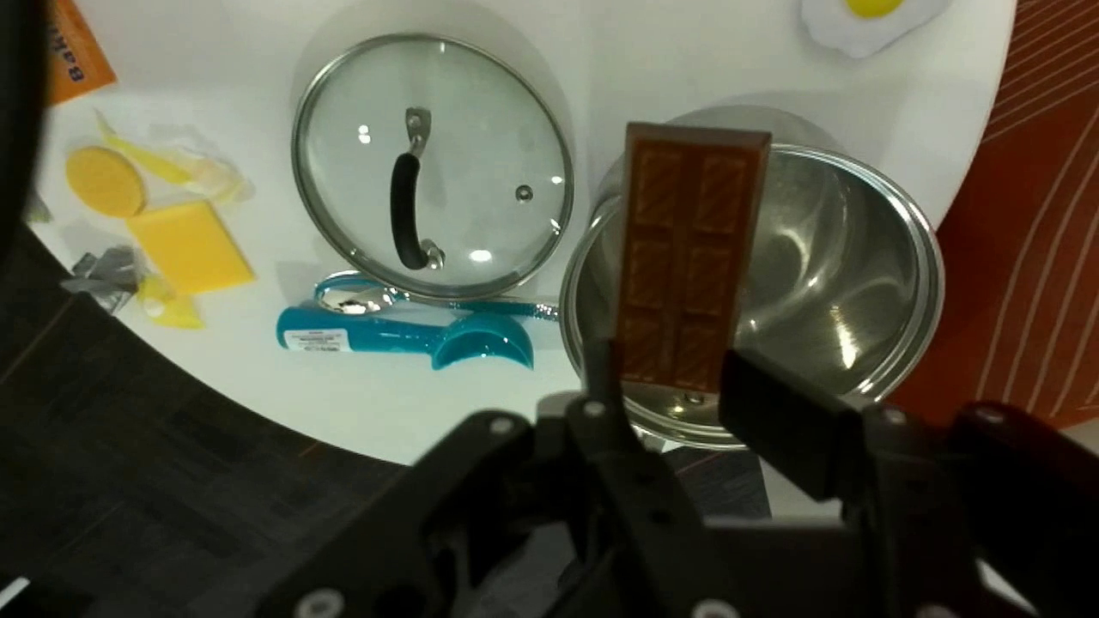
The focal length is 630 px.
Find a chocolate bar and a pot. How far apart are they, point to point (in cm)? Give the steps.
Chocolate bar: pixel (687, 250), depth ≈ 16.2 cm
Pot: pixel (867, 232), depth ≈ 34.9 cm
Offset across the image ≈ 14.2 cm
Depth offset = 34.9 - 16.2 = 18.7 cm
Straight-line distance = √(offset across the image² + depth offset²) = √(14.2² + 18.7²) = 23.5 cm
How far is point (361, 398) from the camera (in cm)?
50.0
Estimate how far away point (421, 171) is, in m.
0.384
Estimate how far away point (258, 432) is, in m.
1.619
